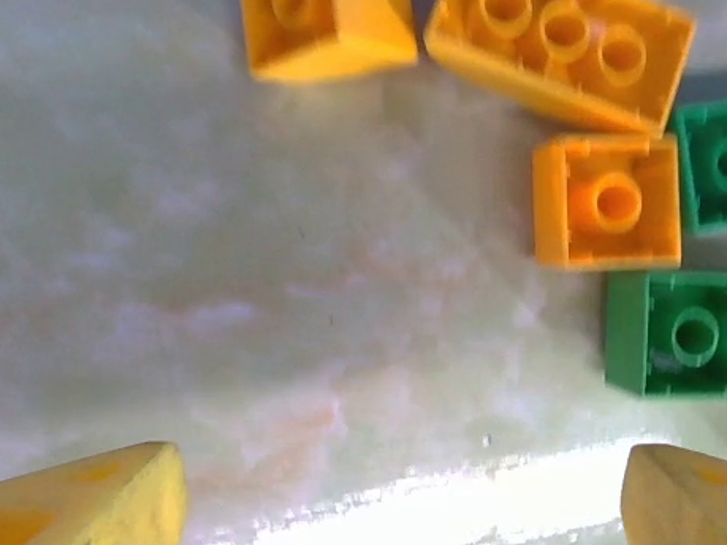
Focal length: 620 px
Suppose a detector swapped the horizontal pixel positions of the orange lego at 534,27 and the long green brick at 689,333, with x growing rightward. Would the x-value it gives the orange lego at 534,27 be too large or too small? Too large
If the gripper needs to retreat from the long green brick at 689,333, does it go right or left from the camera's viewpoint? Left
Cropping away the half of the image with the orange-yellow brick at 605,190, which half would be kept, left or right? Left
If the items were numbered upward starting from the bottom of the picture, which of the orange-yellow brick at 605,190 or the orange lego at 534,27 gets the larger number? The orange lego
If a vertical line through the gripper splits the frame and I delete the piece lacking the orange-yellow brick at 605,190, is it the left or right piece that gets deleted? Left
